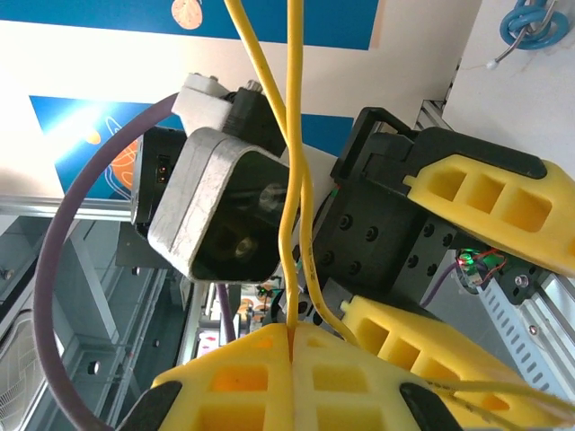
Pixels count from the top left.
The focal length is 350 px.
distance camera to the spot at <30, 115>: 67.2 cm
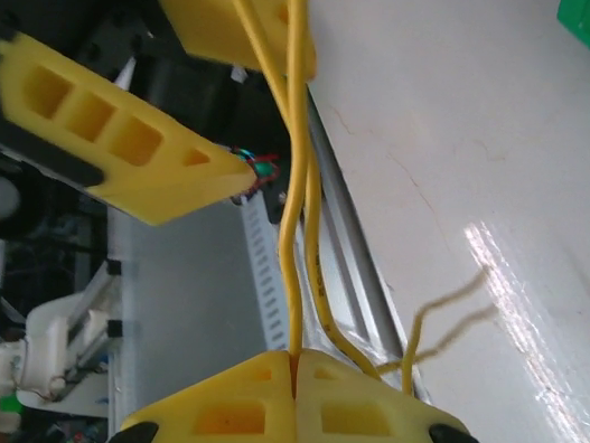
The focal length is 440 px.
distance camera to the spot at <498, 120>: 26.1 cm
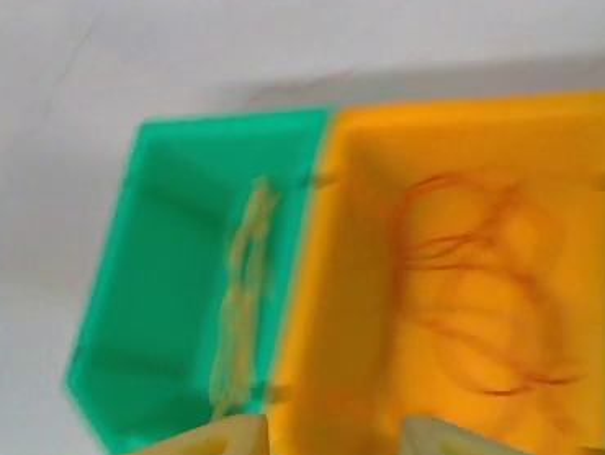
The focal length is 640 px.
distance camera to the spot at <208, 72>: 45.0 cm
